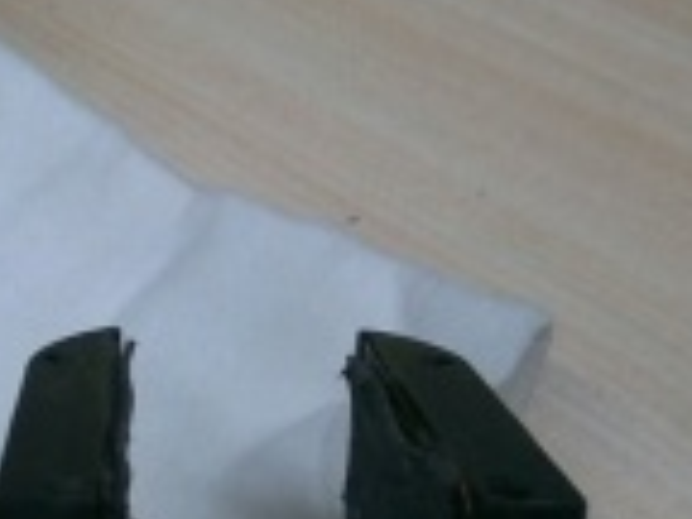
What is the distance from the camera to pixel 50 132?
181 millimetres

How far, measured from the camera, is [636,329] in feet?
0.538

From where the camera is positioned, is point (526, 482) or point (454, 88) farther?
point (454, 88)

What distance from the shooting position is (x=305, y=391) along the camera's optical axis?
14.0 cm

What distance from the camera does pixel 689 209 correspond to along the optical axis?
17.6 centimetres

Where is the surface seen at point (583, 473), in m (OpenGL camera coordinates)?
(0.032, -0.030, -0.151)

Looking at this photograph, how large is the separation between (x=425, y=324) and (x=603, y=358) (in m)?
0.032

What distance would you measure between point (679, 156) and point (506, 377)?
5.9 cm

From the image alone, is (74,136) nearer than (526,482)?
No

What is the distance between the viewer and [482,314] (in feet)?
0.481

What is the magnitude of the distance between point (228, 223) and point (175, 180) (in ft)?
0.053

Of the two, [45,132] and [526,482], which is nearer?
[526,482]

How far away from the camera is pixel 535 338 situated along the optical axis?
15.3 centimetres

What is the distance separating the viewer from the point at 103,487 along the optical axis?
72mm

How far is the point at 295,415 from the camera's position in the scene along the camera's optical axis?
0.136 meters

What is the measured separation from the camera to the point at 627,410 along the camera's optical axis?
157mm

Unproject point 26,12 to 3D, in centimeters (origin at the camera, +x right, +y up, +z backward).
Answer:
(-6.3, 4.9, -20.2)

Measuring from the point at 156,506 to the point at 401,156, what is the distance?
0.259 feet

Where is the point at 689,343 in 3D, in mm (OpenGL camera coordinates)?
(49, -13, -163)

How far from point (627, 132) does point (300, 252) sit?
6.1cm
